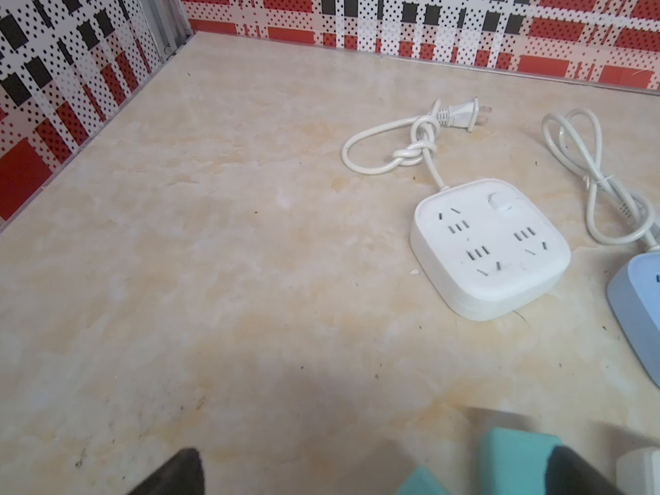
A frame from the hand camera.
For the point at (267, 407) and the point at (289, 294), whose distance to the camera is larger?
the point at (289, 294)
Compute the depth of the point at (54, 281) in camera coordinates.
about 28.0 centimeters
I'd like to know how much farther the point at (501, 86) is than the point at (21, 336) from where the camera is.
about 17.1 centimeters
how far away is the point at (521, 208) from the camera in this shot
about 25.9 centimeters
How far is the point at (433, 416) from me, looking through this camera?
about 20.3 centimeters
